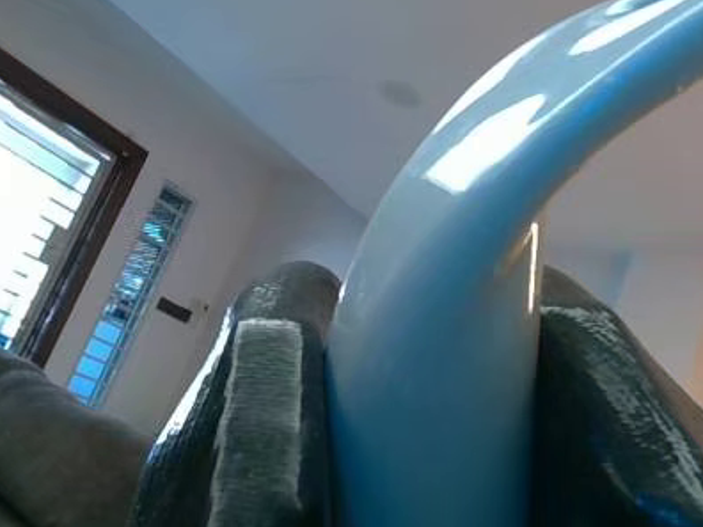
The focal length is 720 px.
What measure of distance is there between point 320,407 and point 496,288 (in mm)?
18

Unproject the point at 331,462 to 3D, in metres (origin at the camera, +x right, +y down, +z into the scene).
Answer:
(-0.002, 0.018, 0.065)

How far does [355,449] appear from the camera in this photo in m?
0.064

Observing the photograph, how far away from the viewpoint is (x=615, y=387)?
0.064 m

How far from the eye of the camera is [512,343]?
64 mm

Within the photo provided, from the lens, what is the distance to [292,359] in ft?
0.213

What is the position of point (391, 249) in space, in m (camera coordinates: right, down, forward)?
(0.004, -0.001, 0.065)

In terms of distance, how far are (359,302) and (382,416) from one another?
11 mm

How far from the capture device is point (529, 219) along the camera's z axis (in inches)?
2.38

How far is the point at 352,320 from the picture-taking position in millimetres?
66

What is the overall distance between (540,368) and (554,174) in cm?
2.0

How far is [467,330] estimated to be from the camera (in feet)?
0.202

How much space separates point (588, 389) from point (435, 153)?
2.6 cm

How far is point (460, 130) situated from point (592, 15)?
19 millimetres

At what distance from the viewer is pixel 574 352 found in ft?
0.223

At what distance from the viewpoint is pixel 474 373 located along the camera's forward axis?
6.2cm

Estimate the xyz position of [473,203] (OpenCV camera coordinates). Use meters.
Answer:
(0.010, -0.005, 0.060)
